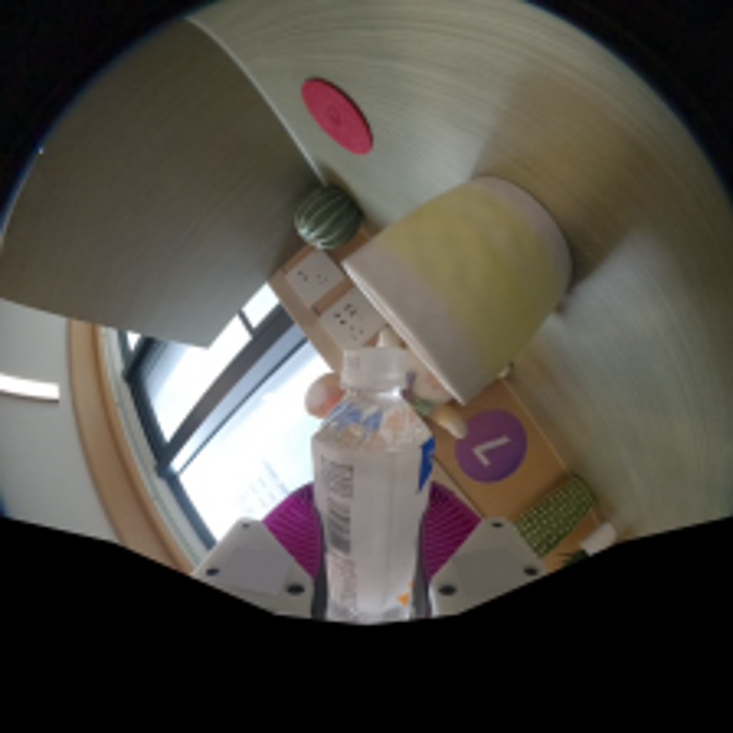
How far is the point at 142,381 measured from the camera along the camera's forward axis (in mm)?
1474

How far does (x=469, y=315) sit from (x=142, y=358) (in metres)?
2.09

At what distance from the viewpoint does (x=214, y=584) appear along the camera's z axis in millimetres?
56

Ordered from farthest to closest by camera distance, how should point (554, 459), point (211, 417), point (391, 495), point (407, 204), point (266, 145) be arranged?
1. point (211, 417)
2. point (554, 459)
3. point (266, 145)
4. point (407, 204)
5. point (391, 495)

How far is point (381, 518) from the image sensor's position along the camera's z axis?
0.332 feet

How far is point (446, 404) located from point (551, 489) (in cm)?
25.5

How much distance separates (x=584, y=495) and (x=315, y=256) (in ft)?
1.98

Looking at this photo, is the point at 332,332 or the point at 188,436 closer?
the point at 332,332

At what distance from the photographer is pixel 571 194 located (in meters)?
0.07

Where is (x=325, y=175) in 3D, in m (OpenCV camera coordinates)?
(-0.062, -0.281, 0.351)

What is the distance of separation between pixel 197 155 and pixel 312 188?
0.22 metres

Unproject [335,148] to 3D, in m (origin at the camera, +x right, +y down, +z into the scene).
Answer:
(-0.033, -0.224, 0.231)

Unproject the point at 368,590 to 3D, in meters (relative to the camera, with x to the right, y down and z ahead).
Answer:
(0.000, 0.111, 0.108)

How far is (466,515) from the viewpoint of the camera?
106 millimetres

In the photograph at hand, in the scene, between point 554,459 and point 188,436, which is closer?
point 554,459

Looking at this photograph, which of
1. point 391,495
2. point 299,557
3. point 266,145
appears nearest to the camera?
point 299,557

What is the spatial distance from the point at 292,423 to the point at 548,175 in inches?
49.42

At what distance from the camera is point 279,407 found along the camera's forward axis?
1.25 meters

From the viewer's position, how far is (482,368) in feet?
0.35

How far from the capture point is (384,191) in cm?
23.9

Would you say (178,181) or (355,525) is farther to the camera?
(178,181)

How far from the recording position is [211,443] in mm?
1336

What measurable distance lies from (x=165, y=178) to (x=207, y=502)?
1627mm
